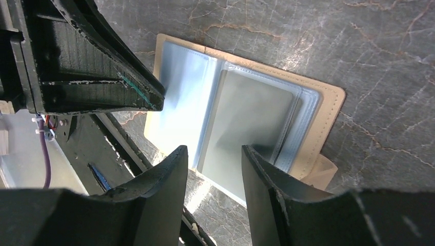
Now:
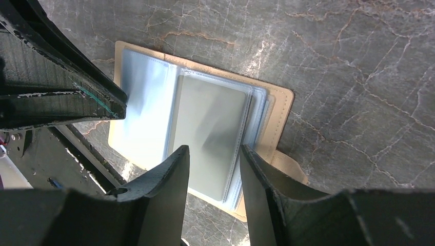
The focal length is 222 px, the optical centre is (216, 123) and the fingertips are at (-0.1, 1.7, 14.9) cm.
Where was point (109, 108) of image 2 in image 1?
[148, 99]
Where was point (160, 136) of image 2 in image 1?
[194, 131]
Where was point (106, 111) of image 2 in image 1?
[145, 102]
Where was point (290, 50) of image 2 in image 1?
[346, 44]
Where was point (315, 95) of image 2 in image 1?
[372, 95]
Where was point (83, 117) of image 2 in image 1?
[123, 106]
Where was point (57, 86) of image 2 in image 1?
[103, 75]
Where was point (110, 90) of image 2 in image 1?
[150, 81]
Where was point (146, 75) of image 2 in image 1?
[185, 68]
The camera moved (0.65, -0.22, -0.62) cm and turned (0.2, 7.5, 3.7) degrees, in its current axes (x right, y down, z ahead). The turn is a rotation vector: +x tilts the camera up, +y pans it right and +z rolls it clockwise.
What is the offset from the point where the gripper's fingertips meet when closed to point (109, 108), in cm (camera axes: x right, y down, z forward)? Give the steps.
Same point in image 1: (148, 99)
Lens distortion: small
Corrected for the turn = (148, 99) rotated by (-0.2, -7.5, -3.7) degrees = (113, 104)
Parallax in x = 113 − 109 = 4 px, too small to triangulate
Depth by eye ≈ 17.0 cm
Right of the camera = (x − centre x) × depth / focal length = (109 − 216) × 17.0 / 222 = -8.2 cm
Down from the camera = (y − centre y) × depth / focal length = (108 − 123) × 17.0 / 222 = -1.1 cm
Offset = (right, down, depth) − fingertips = (-8.2, -1.1, 17.0) − (-0.1, 1.7, 14.9) = (-8.1, -2.8, 2.1) cm
Between the fingers? no
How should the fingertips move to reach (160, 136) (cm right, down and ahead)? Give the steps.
Same point in image 1: (194, 131)
Lens distortion: small
Corrected for the turn = (194, 131) rotated by (-0.2, -7.5, -3.7) degrees = (165, 134)
Parallax in x = 165 − 160 = 5 px, too small to triangulate
Depth by eye ≈ 18.9 cm
Right of the camera = (x − centre x) × depth / focal length = (160 − 216) × 18.9 / 222 = -4.8 cm
Down from the camera = (y − centre y) × depth / focal length = (136 − 123) × 18.9 / 222 = 1.1 cm
Offset = (right, down, depth) − fingertips = (-4.8, 1.1, 18.9) − (-0.1, 1.7, 14.9) = (-4.7, -0.6, 4.0) cm
Between the fingers? no
